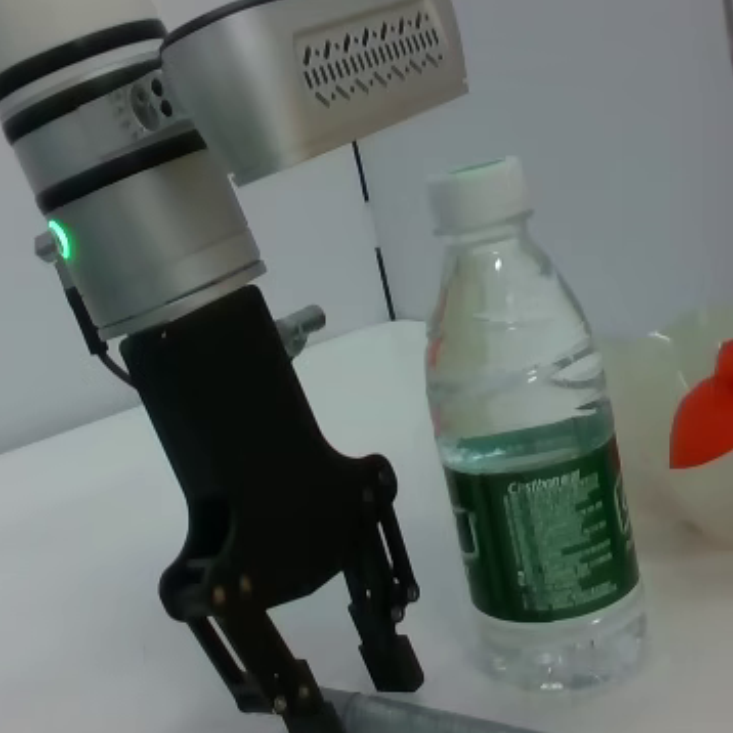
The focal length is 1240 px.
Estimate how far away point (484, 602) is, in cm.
43.1
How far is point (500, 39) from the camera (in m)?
0.84
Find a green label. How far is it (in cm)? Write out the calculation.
Location: (543, 529)
Edges: (463, 552), (628, 521)
Apparent span = sqrt((628 - 463)^2 + (552 - 521)^2) = 168 px
True span: about 5.7 cm
Distance = focal length * true span / apparent span = 1240 * 5.7 / 168 = 42.1 cm
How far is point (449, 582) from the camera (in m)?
0.53
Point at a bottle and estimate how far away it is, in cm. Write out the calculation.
Location: (516, 379)
Edges: (472, 167), (577, 689)
Apparent span = sqrt((577 - 472)^2 + (689 - 167)^2) = 532 px
True span: about 18.1 cm
Distance = focal length * true span / apparent span = 1240 * 18.1 / 532 = 42.2 cm
